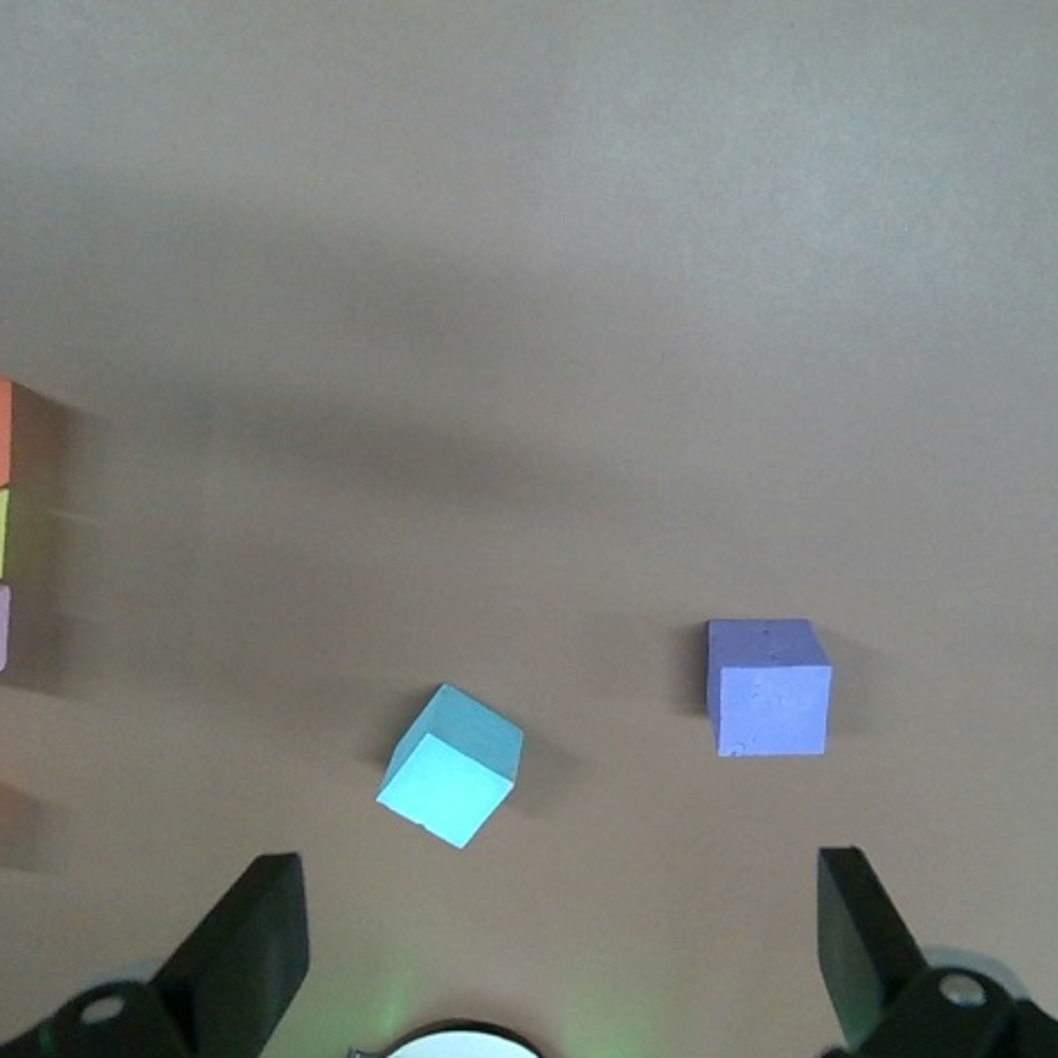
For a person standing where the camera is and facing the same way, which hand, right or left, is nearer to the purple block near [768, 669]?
Right
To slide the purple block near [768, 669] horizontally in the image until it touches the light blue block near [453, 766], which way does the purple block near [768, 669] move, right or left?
Left
